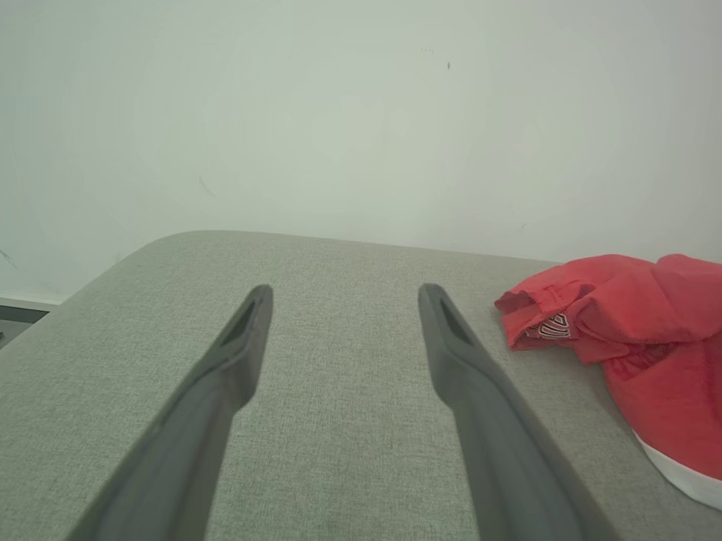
Between pixel (497, 410) and pixel (485, 46), the greater distance from the camera belongs to pixel (485, 46).
Looking at pixel (636, 463) and pixel (65, 467), what sits nearer the lens is pixel (65, 467).
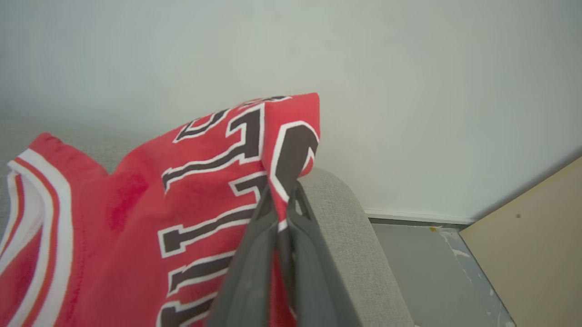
Between pixel (365, 261) and pixel (506, 143), the greater distance from the camera belongs to pixel (506, 143).
Looking at pixel (349, 206) and pixel (478, 124), what sits nearer the lens is pixel (349, 206).
